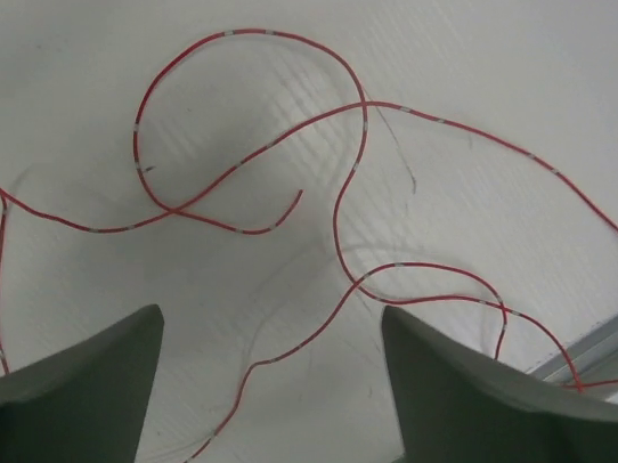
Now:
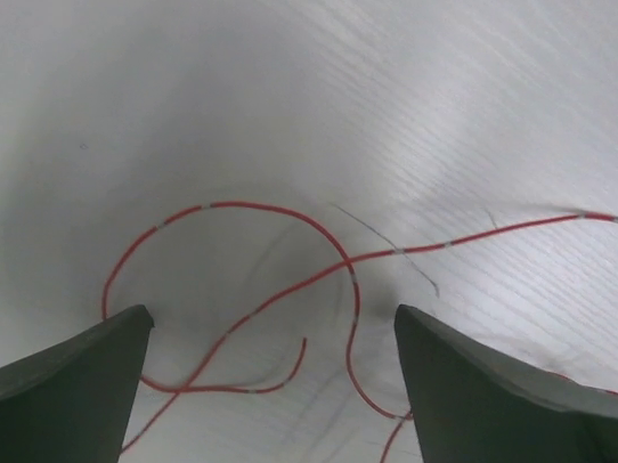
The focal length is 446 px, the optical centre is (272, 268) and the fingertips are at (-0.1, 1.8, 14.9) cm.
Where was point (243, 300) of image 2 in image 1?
[262, 130]
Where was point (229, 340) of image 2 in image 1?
[237, 172]
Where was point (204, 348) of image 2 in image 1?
[211, 176]
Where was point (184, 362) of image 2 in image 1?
[187, 185]
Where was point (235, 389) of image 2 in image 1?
[224, 225]
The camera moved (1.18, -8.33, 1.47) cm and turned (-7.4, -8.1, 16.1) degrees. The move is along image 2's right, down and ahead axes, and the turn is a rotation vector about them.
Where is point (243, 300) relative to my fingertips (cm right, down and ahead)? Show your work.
Match in image 1: (262, 130)
Lens distortion: small
Without the rotation = (262, 130) rotated by (7.4, 8.1, -16.1) degrees = (277, 64)
Disparity in y = 64 - 300 = -236 px
Pixels from centre = 64 - 268 = -204 px
Depth = (focal length * move down - pixels from centre * move ahead) / disparity = (446 * (-8.33) - (-204) * 1.47) / (-236) = (-3715.18 - (-299.88)) / (-236) = -3415.3 / (-236) = 14.5 cm
Right of the camera = (x - centre x) * depth / focal length = (243 - 272) * 14.5 / 446 = -0.9 cm
Down from the camera = (y - centre y) * depth / focal length = (300 - 268) * 14.5 / 446 = 1.0 cm
From the fingertips = (right, down, depth) - fingertips = (-0.9, 1.0, 14.5) - (-0.1, 1.8, 14.9) = (-0.8, -0.8, -0.4) cm
Between the fingers? yes
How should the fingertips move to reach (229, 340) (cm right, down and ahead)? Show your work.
Match in image 1: (237, 172)
Lens distortion: small
Without the rotation = (237, 172) rotated by (7.4, 8.1, -16.1) degrees = (265, 116)
Disparity in y = 116 - 340 = -224 px
Pixels from centre = 116 - 268 = -152 px
Depth = (focal length * move down - pixels from centre * move ahead) / disparity = (446 * (-8.33) - (-152) * 1.47) / (-224) = (-3715.18 - (-223.44)) / (-224) = -3491.74 / (-224) = 15.6 cm
Right of the camera = (x - centre x) * depth / focal length = (229 - 272) * 15.6 / 446 = -1.5 cm
Down from the camera = (y - centre y) * depth / focal length = (340 - 268) * 15.6 / 446 = 2.5 cm
From the fingertips = (right, down, depth) - fingertips = (-1.5, 2.5, 15.6) - (-0.1, 1.8, 14.9) = (-1.4, 0.7, 0.7) cm
Between the fingers? yes
